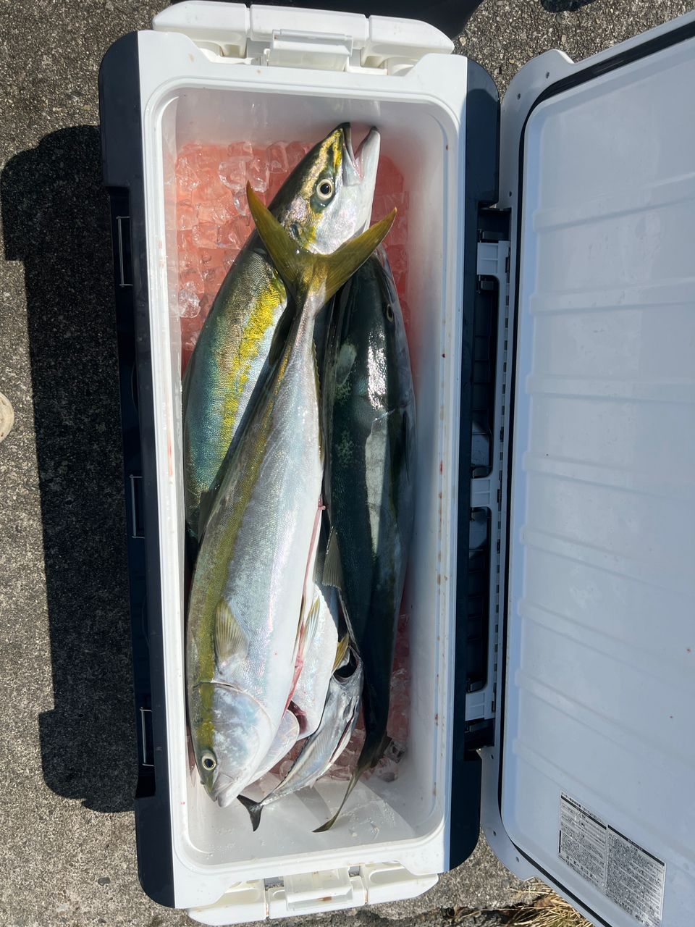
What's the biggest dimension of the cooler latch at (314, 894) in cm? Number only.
30.0
